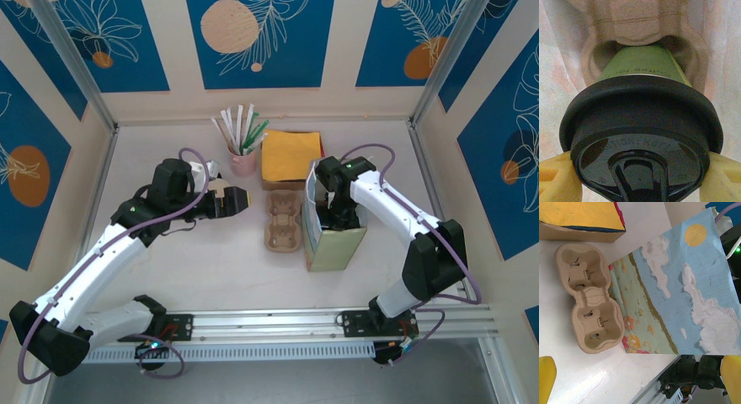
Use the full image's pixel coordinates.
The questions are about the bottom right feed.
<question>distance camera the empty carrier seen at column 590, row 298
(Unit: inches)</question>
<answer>Around 12.2 in.</answer>
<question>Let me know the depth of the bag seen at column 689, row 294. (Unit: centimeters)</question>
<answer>24.8 cm from the camera.</answer>
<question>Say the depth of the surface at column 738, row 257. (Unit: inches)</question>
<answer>Its depth is about 8.6 in.</answer>
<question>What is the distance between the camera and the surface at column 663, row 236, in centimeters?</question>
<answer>It's roughly 25.7 cm from the lens.</answer>
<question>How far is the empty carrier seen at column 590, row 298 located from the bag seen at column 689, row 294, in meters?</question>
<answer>My estimate is 0.178 m.</answer>
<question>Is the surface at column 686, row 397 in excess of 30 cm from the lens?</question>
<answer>yes</answer>
